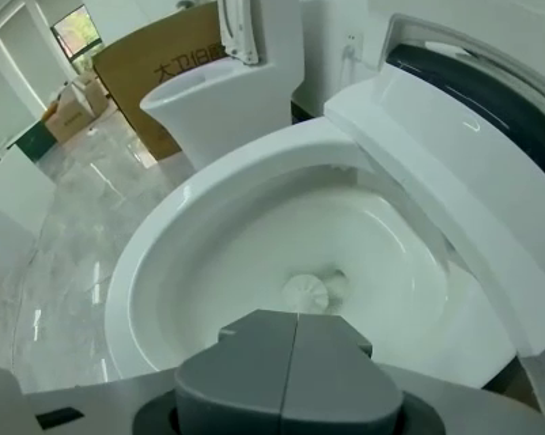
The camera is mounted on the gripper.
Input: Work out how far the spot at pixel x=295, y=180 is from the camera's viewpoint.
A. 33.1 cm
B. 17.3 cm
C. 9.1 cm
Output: A. 33.1 cm
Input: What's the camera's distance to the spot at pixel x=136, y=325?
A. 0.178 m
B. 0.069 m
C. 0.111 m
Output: A. 0.178 m
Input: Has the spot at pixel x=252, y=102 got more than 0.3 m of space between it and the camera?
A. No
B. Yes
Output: B. Yes
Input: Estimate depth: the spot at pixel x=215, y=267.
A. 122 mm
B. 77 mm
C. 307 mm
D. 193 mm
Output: C. 307 mm
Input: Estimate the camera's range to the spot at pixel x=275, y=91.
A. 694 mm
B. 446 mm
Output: A. 694 mm
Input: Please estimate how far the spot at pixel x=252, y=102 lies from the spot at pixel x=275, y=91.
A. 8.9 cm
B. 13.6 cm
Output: A. 8.9 cm
